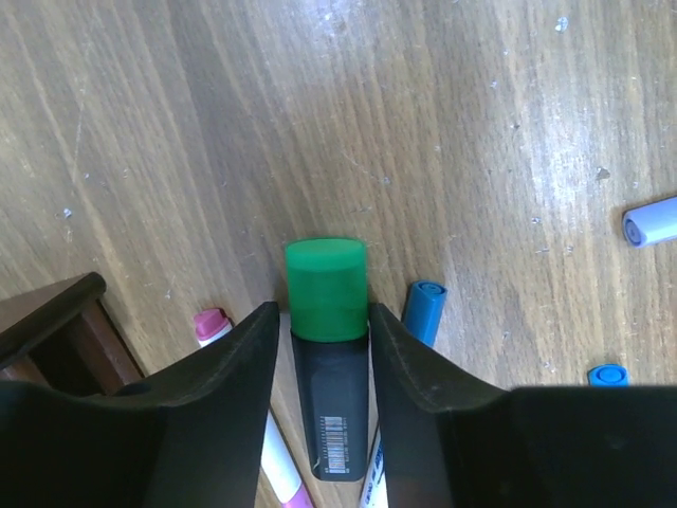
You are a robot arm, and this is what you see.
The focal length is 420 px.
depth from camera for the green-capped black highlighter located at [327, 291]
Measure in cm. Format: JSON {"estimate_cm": 13.2}
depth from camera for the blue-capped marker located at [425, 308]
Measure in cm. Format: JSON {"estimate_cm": 14.1}
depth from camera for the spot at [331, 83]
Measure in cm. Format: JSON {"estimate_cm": 12.4}
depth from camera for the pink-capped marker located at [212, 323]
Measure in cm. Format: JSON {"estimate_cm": 15.0}
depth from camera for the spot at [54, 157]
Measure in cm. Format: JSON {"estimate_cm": 13.9}
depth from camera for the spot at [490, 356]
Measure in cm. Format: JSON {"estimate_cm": 15.6}
